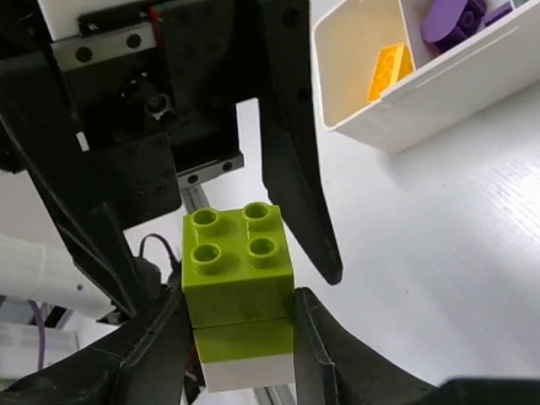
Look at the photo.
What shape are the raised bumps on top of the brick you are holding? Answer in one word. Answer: Round
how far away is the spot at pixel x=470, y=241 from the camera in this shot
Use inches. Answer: 16.3 inches
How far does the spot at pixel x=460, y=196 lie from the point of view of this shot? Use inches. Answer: 17.1 inches
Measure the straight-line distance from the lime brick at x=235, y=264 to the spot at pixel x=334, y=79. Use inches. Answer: 15.8 inches
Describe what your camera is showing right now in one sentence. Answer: A black gripper is holding a stack of toy bricks, green on top and white at the bottom, above a pale surface, with a white divided container of other toy bricks at the top right.
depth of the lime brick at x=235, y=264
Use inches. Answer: 5.4 inches
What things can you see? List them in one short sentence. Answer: I can see black gripper parts, stacked green and white toy bricks, a white container, a yellow-orange brick, purple pieces and a pale tabletop.
